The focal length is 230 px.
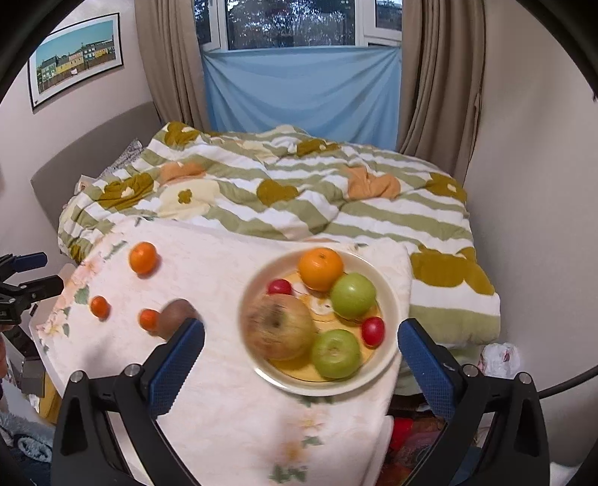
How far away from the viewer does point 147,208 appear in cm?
82.7

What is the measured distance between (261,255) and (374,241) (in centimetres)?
34.2

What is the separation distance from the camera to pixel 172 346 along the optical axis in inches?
2.98

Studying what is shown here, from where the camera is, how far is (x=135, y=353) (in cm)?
24.0

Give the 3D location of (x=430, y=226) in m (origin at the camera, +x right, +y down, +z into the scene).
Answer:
(0.423, -0.059, 0.661)

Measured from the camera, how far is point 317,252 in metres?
0.291

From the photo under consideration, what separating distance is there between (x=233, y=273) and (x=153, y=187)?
0.918 meters

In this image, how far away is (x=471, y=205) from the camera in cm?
91.4

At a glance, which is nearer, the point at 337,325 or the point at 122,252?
the point at 337,325

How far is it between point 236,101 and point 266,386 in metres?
1.702

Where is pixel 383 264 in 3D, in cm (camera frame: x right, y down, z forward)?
(12.8, 3.2, 33.2)

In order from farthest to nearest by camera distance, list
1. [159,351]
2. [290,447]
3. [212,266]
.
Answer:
[212,266] > [290,447] > [159,351]

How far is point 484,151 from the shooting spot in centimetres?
76.3

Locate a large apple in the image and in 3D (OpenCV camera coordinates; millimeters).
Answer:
(279, 327), at (-19, 80, 211)

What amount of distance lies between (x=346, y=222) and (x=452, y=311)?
0.423 m

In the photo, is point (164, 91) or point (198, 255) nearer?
point (198, 255)

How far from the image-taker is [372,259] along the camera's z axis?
0.345 m

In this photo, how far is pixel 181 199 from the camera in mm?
805
